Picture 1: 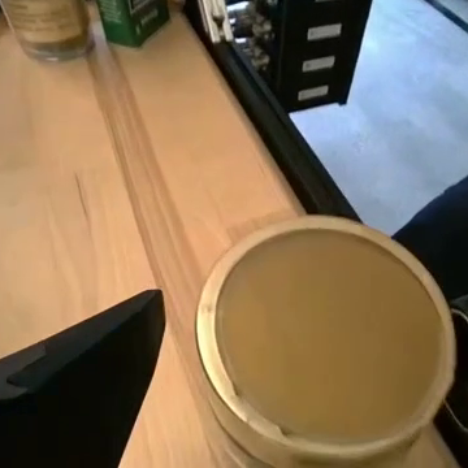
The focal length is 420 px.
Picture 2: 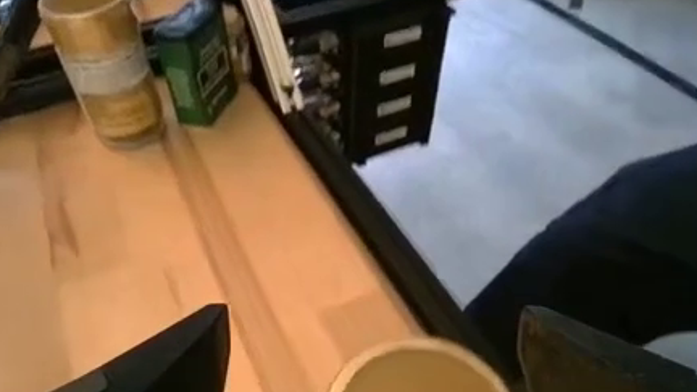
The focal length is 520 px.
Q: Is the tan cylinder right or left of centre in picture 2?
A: Left.
